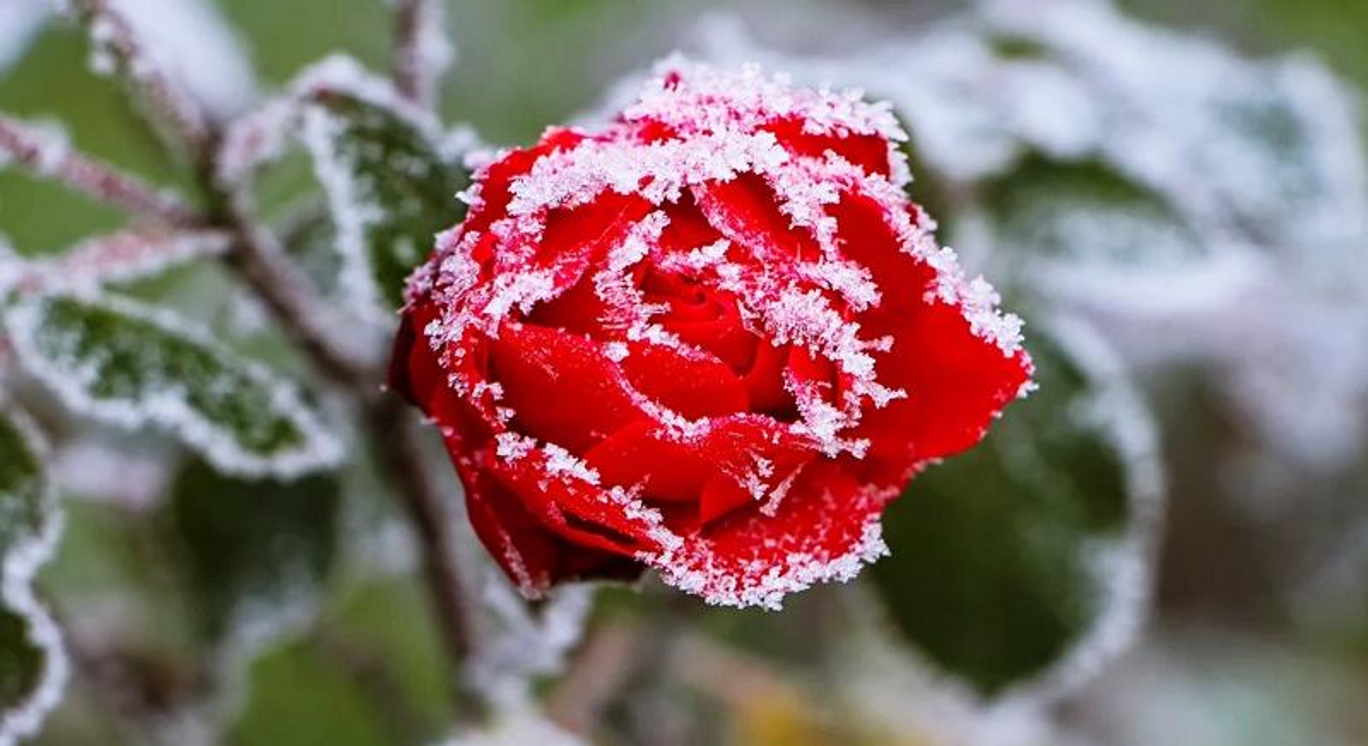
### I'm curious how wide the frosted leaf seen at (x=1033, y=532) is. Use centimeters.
2.8 cm.

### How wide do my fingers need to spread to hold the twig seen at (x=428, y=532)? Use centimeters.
0.4 cm.

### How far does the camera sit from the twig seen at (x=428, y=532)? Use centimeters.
24.6 cm.

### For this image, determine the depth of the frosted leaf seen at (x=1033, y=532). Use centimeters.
26.6 cm.

